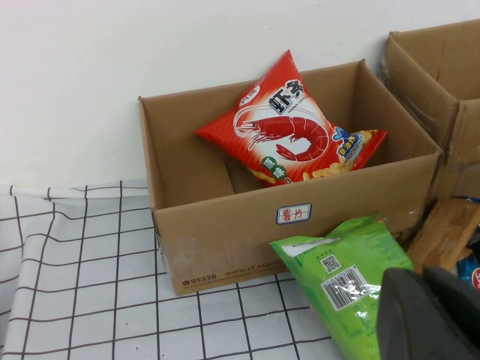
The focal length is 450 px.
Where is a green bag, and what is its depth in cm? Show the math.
Location: (337, 278)
Endpoints: (314, 308), (402, 250)
Size in pixels = √((402 - 314)² + (308 - 250)²) = 105 px
Physical size ≈ 10.3 cm
Depth = focal length · physical size / size in pixels = 450 · 10.3 / 105 = 44.1 cm
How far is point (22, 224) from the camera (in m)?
0.620
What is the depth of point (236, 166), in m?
0.676
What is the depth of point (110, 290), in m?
0.555
